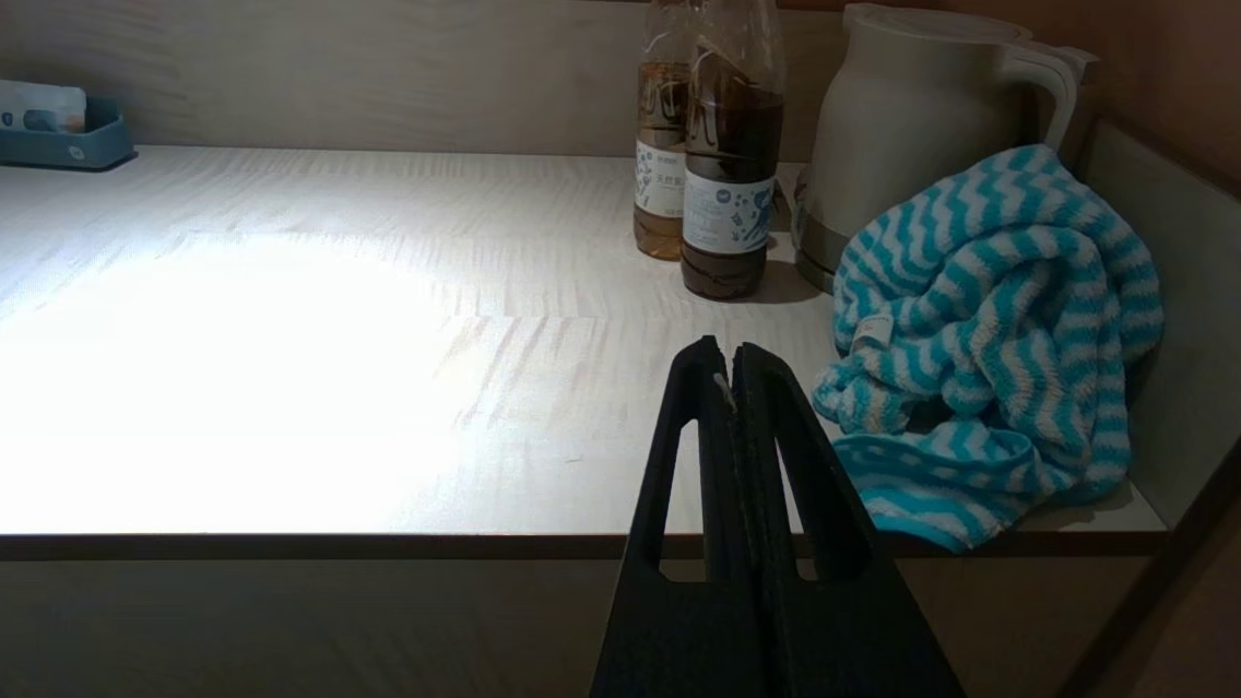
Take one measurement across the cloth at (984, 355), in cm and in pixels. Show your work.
True size: about 17.6 cm
Edge pixels: (840, 426), (1155, 273)
Size in the image = sqrt((1155 - 840)^2 + (426 - 273)^2) = 350 px
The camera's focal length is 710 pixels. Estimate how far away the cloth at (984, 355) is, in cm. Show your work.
Distance = focal length * true size / size in the image = 710 * 17.6 / 350 = 35.7 cm
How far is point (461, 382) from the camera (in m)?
0.436
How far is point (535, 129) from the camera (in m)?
0.735
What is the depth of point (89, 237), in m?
0.561
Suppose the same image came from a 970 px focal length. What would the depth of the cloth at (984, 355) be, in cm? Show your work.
Distance = focal length * true size / size in the image = 970 * 17.6 / 350 = 48.8 cm
